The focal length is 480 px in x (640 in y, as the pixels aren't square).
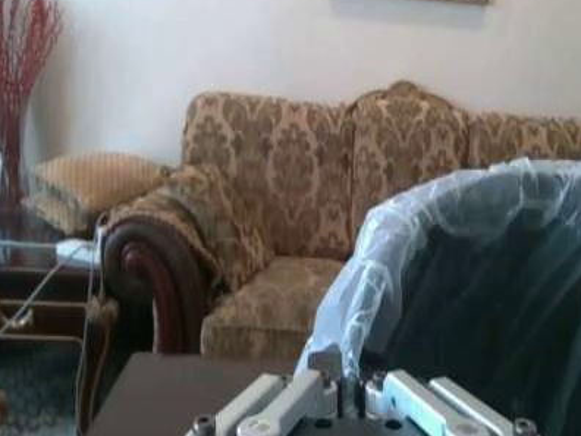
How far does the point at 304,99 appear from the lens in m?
2.359

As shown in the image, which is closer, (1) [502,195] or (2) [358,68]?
(1) [502,195]

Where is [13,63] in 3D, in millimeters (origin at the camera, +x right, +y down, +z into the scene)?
(-1257, -528, 2236)

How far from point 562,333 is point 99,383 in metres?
1.654

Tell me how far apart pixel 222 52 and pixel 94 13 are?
621mm

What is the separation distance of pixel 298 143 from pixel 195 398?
4.057 feet

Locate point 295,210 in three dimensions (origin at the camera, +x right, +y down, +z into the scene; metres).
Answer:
(0.022, -0.026, 2.074)

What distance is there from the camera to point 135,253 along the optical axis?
1.538 m

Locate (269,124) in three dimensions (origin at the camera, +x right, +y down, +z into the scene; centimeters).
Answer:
(-9.3, -31.0, 209.2)

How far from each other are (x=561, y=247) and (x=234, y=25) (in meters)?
2.220

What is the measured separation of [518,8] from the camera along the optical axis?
2299 millimetres

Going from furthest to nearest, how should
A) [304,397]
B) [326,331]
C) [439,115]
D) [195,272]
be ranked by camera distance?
[439,115]
[195,272]
[326,331]
[304,397]

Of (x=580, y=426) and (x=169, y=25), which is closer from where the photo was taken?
(x=580, y=426)

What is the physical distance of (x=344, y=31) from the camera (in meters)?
2.323

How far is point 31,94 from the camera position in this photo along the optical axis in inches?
94.10

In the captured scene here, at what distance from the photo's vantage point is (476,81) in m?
2.343

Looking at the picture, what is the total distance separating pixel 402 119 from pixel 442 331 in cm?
191.8

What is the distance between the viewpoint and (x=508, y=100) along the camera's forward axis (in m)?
2.347

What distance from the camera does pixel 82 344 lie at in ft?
5.328

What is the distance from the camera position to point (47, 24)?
2.315m

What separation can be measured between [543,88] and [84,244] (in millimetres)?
2181

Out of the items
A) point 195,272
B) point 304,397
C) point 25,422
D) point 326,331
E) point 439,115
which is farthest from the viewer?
point 439,115
